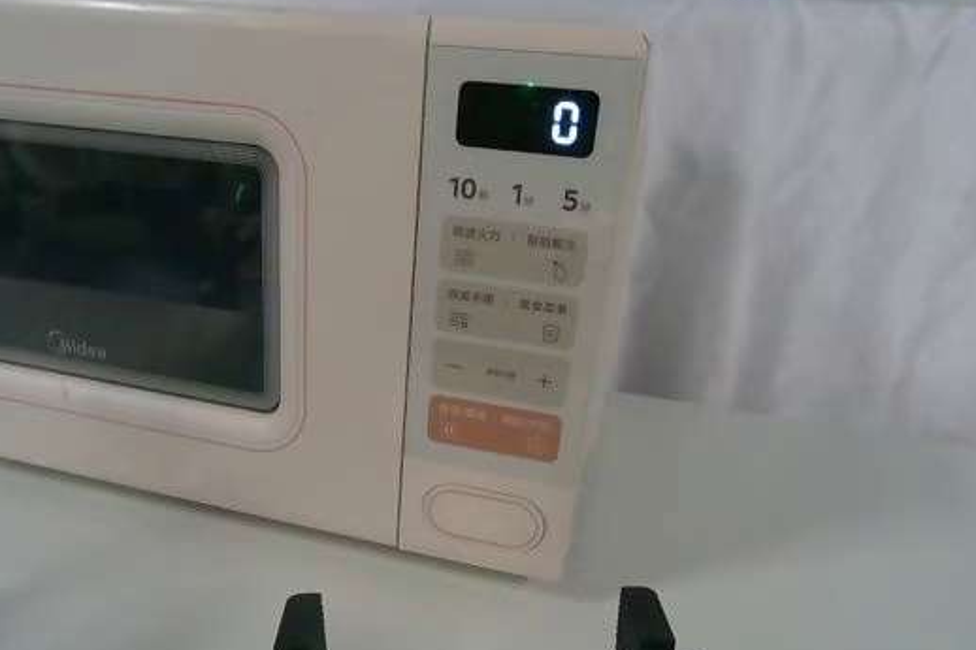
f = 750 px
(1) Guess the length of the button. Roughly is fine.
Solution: 6 cm
